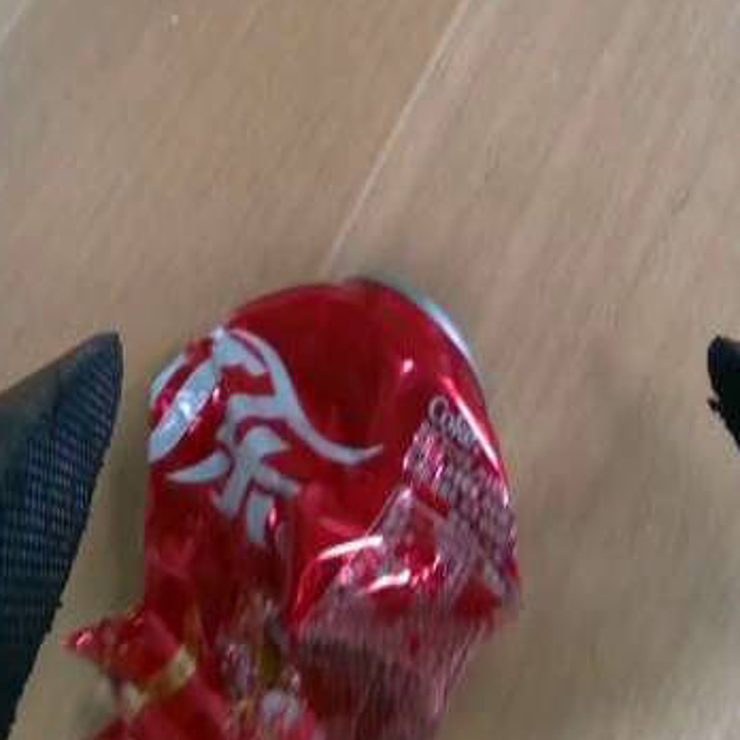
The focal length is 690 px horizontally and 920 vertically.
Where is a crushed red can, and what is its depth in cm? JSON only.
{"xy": [330, 532], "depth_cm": 13.6}
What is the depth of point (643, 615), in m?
0.164
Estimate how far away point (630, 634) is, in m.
0.164
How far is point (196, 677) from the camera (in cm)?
14.3
